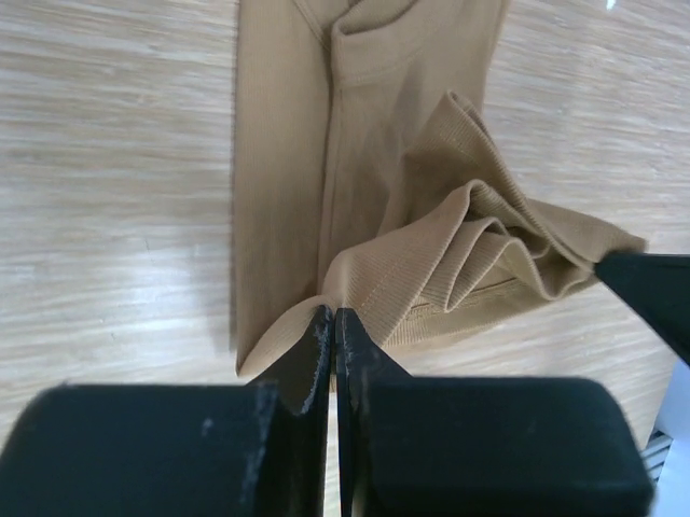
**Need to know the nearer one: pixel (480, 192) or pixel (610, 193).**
Pixel (480, 192)

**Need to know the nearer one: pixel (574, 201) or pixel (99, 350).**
Pixel (99, 350)

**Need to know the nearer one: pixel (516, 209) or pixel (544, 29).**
Pixel (516, 209)

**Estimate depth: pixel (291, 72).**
22.3 centimeters

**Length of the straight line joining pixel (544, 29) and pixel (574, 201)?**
14.1 centimeters

